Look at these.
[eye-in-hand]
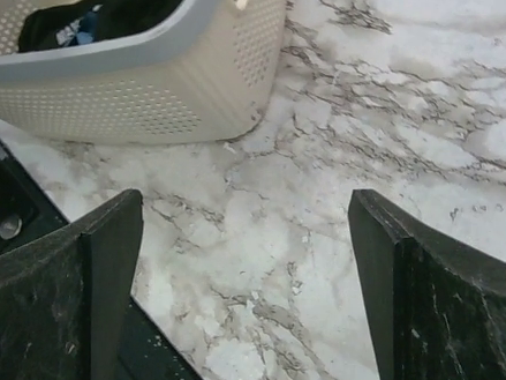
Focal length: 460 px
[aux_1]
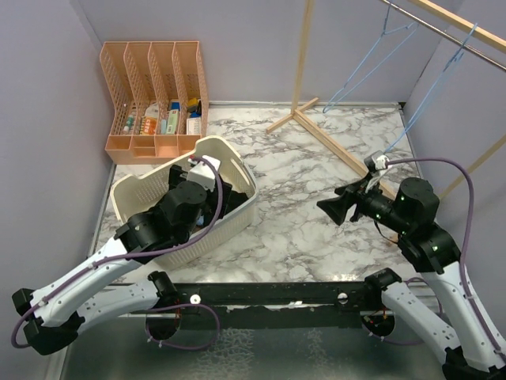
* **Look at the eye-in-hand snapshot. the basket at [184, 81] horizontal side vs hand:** left
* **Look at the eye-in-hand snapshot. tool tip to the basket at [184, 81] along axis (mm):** 188
